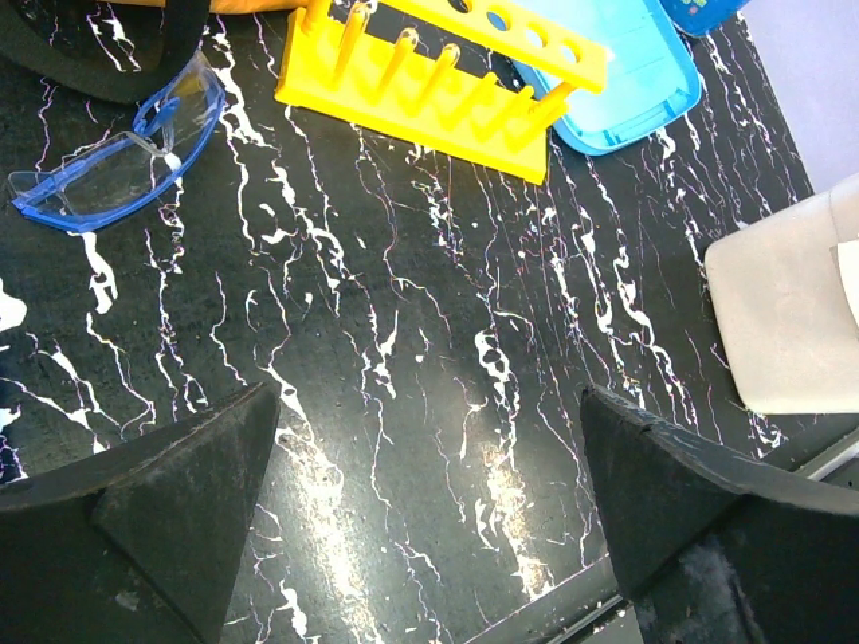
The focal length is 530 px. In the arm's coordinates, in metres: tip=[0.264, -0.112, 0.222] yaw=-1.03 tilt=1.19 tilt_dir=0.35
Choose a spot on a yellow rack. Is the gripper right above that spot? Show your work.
Yellow rack: pixel (356, 77)
Going straight down, the gripper lands at: (287, 439)
Error right in the image: about 0.024 m
Error up in the image: about 0.270 m
Image right, in the arm's axes = (cos(yaw), sin(yaw)) = (cos(-1.03), sin(-1.03)) = (0.515, -0.857)
Image up, in the arm's axes = (-sin(yaw), cos(yaw)) = (0.857, 0.515)
Move = error right * image right + error up * image up = 0.024 * (0.515, -0.857) + 0.270 * (0.857, 0.515) = (0.244, 0.118) m
New position = tip + move = (0.264, -0.112) + (0.244, 0.118) = (0.508, 0.006) m
Distance to move = sqrt(0.244^2 + 0.118^2) = 0.271 m
Lined up (within 0.02 m)? 0.271 >= 0.02, so no
